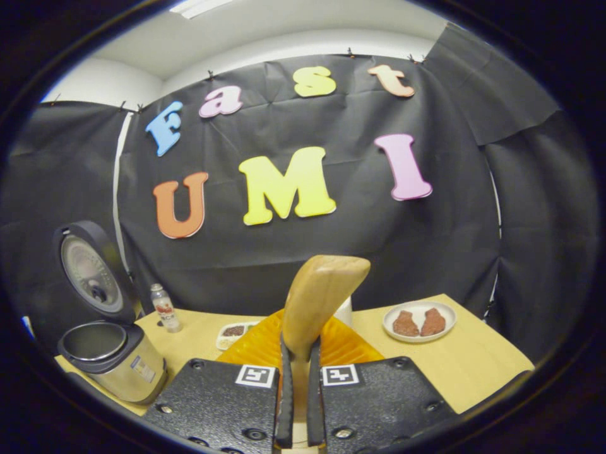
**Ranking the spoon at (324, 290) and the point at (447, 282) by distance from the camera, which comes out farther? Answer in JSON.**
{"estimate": "point at (447, 282)"}

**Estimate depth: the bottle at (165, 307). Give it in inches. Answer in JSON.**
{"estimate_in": 18.5}

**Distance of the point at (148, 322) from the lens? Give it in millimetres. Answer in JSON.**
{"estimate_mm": 531}

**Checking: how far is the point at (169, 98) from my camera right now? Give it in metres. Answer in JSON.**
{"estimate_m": 0.753}

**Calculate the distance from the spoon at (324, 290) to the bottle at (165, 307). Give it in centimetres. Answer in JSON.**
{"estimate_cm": 63.1}

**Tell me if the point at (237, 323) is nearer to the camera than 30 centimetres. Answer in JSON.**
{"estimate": false}

